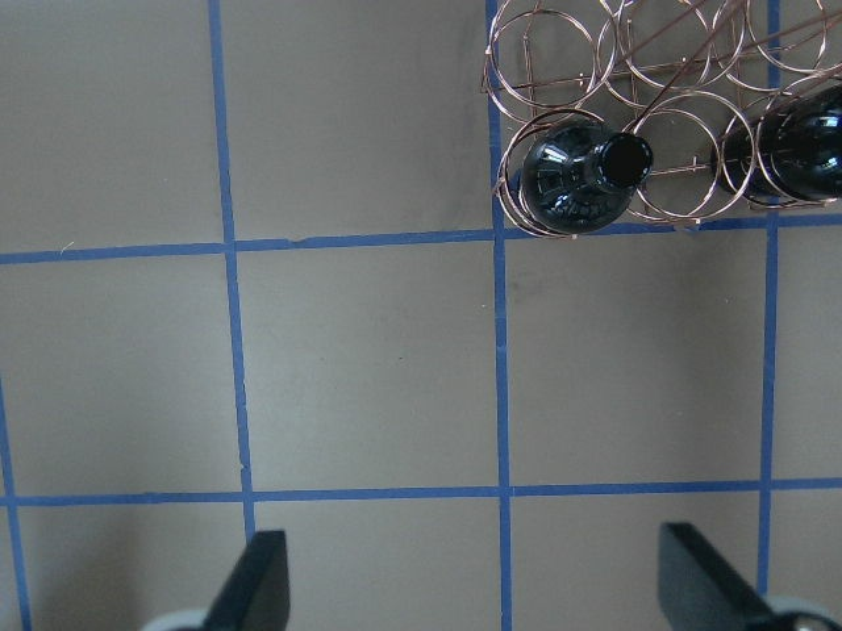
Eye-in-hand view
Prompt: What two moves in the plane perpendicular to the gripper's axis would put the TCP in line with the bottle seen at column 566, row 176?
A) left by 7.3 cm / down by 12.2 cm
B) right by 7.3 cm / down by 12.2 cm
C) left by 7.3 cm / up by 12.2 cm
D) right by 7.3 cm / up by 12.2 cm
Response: D)

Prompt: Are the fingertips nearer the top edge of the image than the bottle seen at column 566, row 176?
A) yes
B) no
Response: B)

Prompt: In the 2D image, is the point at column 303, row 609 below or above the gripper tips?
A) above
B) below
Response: B)

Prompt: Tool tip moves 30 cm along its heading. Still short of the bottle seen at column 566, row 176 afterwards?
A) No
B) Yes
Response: A)

